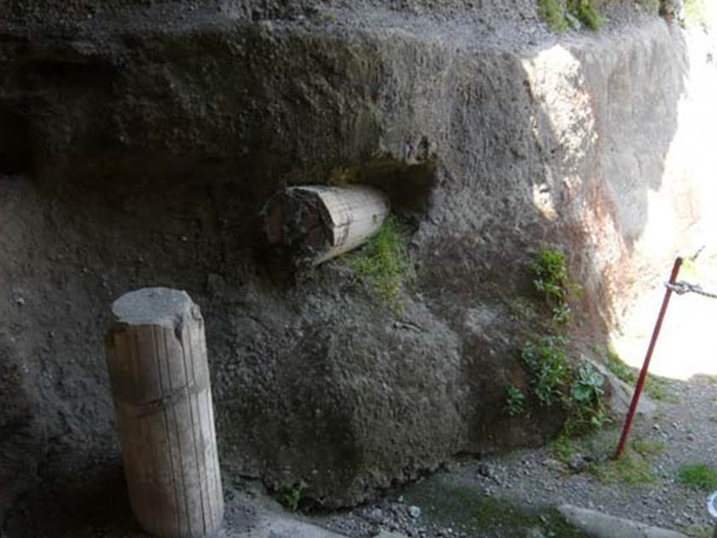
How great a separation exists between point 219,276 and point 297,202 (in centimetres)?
61

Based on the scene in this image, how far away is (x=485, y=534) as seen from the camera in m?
3.56

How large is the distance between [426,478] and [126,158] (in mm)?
2311

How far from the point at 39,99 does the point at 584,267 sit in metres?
3.60

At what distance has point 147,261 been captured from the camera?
11.8ft

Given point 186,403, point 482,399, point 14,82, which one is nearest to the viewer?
point 186,403

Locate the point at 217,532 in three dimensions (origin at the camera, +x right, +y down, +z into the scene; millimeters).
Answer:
(-593, 1105, 2889)

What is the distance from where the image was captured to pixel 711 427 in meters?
4.58

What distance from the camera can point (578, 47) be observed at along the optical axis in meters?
5.30

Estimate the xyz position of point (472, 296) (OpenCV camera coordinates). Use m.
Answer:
(0.71, 0.17, 4.35)

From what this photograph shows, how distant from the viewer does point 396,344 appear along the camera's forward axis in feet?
12.7

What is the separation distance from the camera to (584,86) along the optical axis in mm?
5278

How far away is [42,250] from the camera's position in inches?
129

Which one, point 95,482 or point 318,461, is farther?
point 318,461

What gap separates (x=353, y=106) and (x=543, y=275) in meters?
1.75

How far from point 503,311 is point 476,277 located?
0.27 m

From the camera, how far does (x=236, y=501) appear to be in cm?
313

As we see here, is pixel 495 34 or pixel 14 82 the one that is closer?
pixel 14 82

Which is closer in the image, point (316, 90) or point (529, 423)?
point (316, 90)

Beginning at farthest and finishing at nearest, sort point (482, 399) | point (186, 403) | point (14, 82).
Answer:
1. point (482, 399)
2. point (14, 82)
3. point (186, 403)

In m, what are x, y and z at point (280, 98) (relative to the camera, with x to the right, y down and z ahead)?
(-0.37, -0.82, 3.36)

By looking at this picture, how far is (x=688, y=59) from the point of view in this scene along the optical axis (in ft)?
26.4

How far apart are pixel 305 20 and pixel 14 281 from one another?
1843 mm
